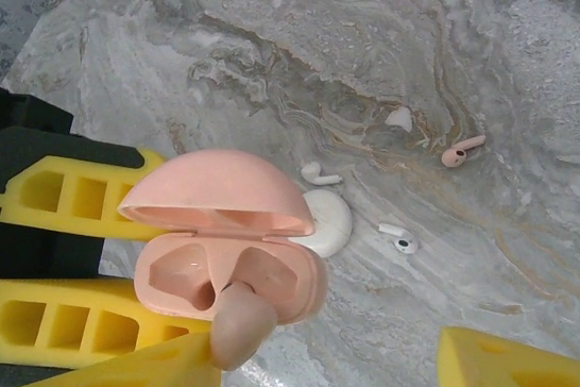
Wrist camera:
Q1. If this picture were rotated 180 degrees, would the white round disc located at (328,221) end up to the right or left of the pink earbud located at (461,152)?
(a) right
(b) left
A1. a

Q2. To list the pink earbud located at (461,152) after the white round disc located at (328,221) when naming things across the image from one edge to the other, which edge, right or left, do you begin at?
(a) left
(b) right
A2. a

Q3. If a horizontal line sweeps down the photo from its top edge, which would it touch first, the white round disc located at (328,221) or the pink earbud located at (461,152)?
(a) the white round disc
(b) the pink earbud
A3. b

